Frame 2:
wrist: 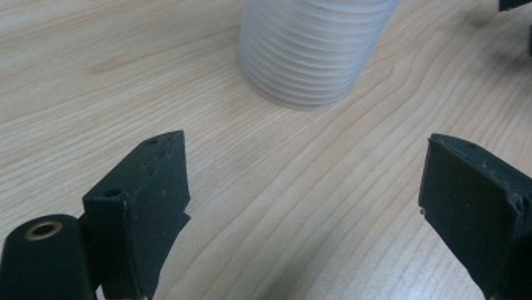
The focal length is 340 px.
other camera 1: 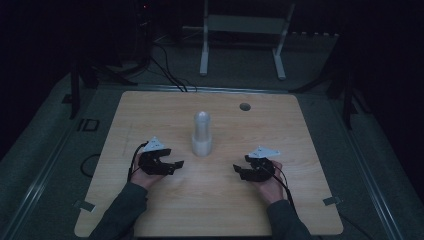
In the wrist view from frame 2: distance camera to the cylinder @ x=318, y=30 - 14.0 centimetres.
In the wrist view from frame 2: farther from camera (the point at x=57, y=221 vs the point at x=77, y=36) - The point at x=77, y=36.
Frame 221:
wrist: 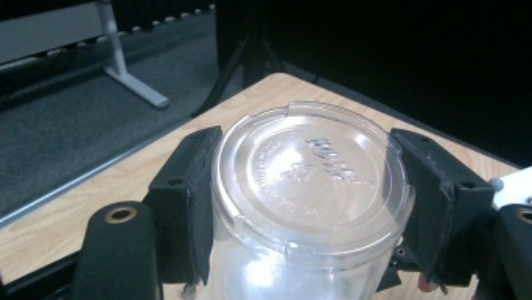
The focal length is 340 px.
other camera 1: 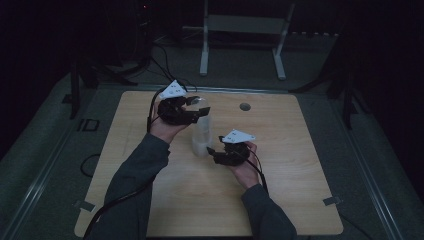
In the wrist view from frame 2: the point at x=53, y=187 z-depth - 13.2 centimetres.
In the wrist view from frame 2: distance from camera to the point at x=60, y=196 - 13.1 centimetres.
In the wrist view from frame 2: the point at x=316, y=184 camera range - 15.4 centimetres.
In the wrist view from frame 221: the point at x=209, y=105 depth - 150.0 centimetres.
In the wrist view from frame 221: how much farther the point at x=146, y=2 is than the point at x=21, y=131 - 75.6 centimetres.
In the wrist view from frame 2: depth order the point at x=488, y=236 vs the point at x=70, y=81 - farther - The point at x=70, y=81.
